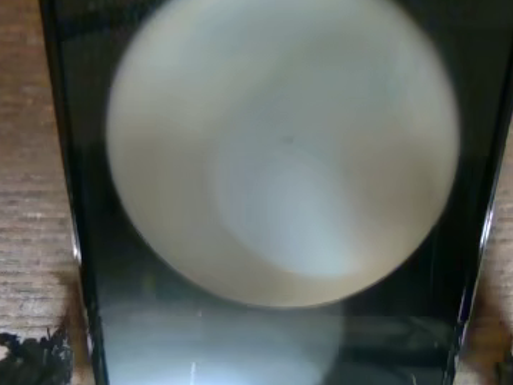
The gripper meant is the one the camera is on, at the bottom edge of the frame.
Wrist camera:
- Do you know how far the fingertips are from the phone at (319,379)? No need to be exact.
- Around 7 mm
